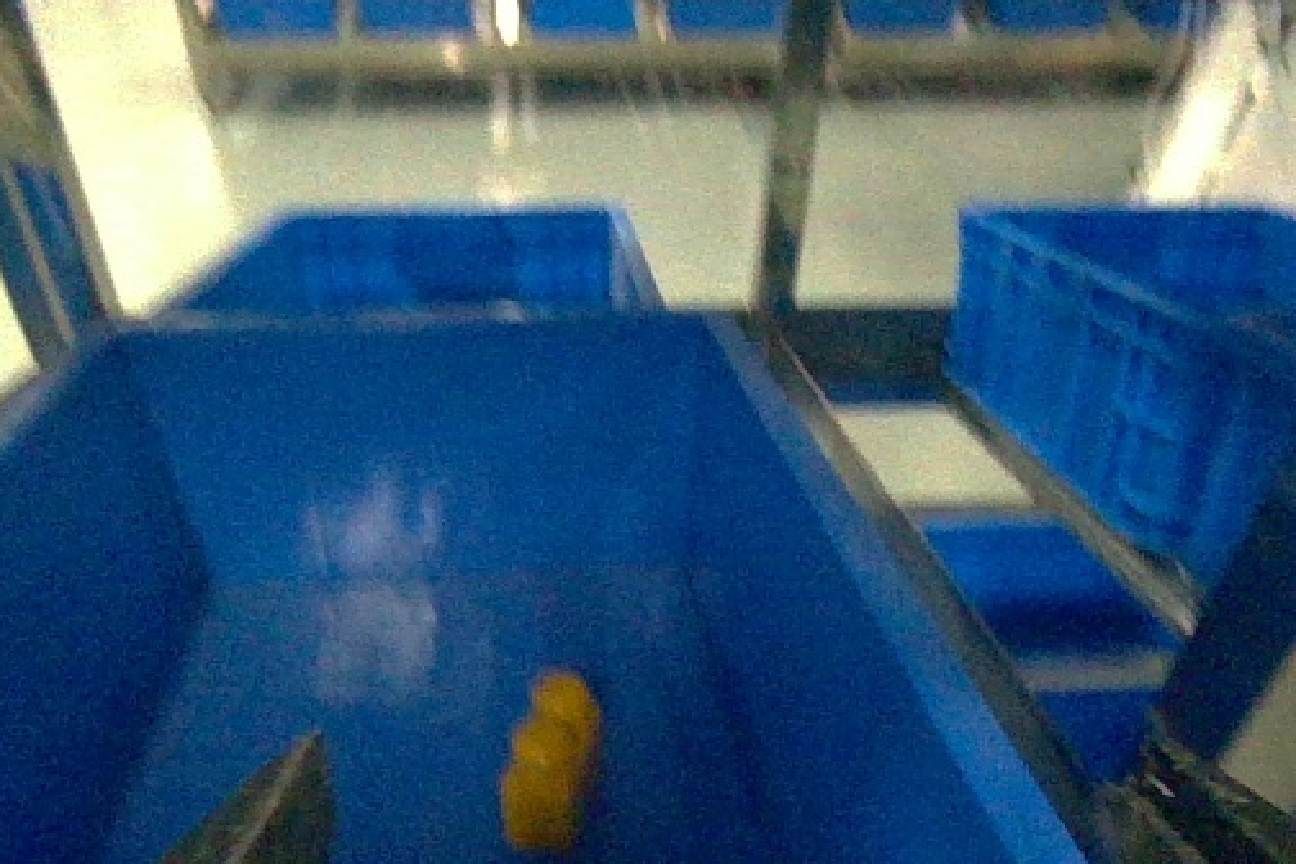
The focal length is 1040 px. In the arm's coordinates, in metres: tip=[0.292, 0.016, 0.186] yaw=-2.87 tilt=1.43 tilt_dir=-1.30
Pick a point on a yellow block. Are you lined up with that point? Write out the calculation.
Yellow block: pixel (549, 759)
Spot straight below the gripper: below the image
Offset right in the image ≈ -0.035 m
Offset up in the image ≈ 0.229 m
Image right, in the arm's axes = (cos(yaw), sin(yaw)) = (cos(-2.87), sin(-2.87)) = (-0.963, -0.268)
Image up, in the arm's axes = (-sin(yaw), cos(yaw)) = (0.268, -0.963)
Move = offset right × image right + offset up × image up = -0.035 × (-0.963, -0.268) + 0.229 × (0.268, -0.963) = (0.095, -0.211) m
Goal = tip + move = (0.292, 0.016) + (0.095, -0.211) = (0.387, -0.195) m
Length of the move = √(0.095² + (-0.211)²) = 0.231 m
Lined up (within 0.02 m)? 0.231 ≥ 0.02, so no
